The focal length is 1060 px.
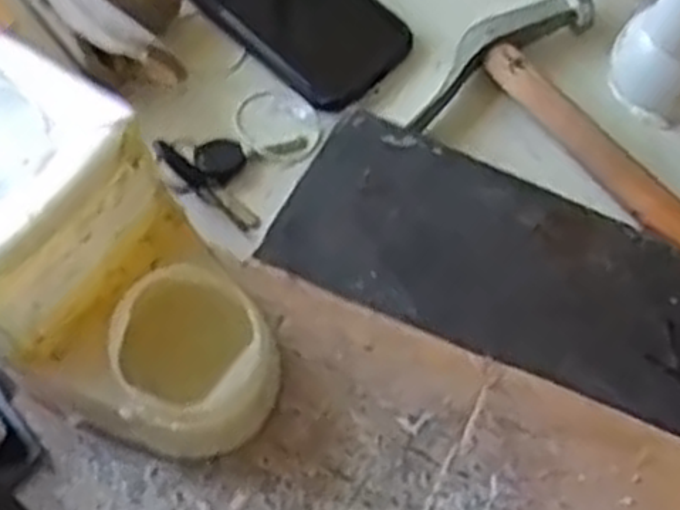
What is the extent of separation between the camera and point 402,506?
1.605 ft

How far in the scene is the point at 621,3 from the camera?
2.133 ft

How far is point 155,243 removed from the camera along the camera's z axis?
50.9 centimetres

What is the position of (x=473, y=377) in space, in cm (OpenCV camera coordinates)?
(6.5, 5.9, 51.9)

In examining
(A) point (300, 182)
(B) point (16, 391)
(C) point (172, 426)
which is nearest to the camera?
(C) point (172, 426)

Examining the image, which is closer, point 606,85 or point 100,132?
point 100,132

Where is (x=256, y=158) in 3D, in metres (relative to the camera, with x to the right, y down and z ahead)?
(-0.049, -0.056, 0.615)

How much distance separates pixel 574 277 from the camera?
0.548 meters

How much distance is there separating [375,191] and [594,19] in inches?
7.14

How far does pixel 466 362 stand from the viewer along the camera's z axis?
522 millimetres

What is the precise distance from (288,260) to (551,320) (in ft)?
0.451

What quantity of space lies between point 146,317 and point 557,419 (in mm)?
203

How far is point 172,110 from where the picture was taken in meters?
0.628

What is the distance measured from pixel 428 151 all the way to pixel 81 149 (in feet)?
0.688

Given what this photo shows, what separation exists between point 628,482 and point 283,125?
278mm

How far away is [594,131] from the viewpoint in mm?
599

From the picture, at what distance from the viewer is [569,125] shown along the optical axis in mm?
604

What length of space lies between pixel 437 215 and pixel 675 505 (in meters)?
0.186

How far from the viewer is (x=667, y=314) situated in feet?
1.753

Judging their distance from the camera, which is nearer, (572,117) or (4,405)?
(4,405)

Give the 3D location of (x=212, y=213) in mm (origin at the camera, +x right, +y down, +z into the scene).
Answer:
(-72, -23, 594)

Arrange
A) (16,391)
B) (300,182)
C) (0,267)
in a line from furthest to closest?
(300,182)
(16,391)
(0,267)

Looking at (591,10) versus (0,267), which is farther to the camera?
(591,10)
